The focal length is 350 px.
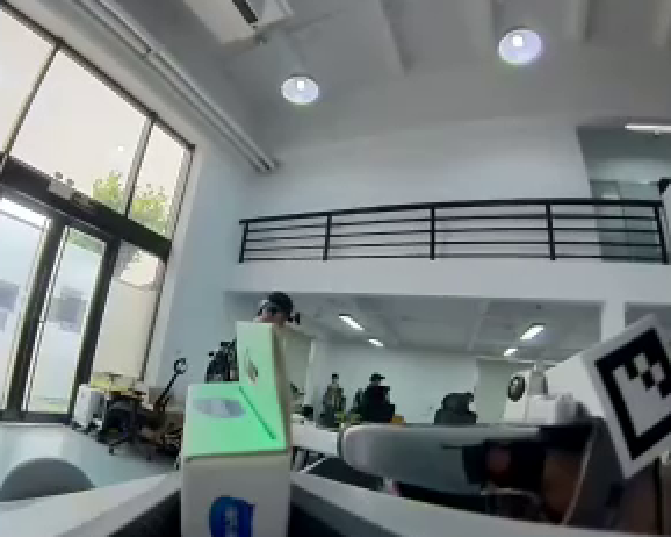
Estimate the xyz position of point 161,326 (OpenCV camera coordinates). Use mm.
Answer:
(-2371, 797, 4374)

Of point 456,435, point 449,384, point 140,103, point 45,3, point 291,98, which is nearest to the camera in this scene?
point 456,435

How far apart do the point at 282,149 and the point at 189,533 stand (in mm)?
6891

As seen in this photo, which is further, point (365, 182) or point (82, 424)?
point (365, 182)

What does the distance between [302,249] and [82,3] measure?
14.968ft

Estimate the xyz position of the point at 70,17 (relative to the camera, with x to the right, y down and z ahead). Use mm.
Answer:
(-2821, -3128, 2906)

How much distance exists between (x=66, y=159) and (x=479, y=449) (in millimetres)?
4618

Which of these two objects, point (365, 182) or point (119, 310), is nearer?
point (119, 310)

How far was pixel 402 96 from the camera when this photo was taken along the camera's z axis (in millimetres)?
5855

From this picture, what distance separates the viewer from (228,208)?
582.3 cm

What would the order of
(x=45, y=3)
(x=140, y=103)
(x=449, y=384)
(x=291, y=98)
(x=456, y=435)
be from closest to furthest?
(x=456, y=435) → (x=45, y=3) → (x=140, y=103) → (x=291, y=98) → (x=449, y=384)

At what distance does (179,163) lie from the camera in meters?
5.216

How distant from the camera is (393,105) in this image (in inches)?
231.42

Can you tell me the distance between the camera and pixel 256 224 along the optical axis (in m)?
6.104

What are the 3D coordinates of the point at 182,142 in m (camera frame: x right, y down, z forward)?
(-2.382, -2.119, 5.222)

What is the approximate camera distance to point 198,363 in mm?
4840

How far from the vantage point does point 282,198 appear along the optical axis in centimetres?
614.9

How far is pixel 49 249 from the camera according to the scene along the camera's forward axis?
3.035 metres

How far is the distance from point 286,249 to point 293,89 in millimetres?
2477

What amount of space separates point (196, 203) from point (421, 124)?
3801 millimetres

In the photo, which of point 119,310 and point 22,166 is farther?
point 119,310

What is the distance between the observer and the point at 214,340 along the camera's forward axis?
17.250 ft

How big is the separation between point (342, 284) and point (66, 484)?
468.2 centimetres
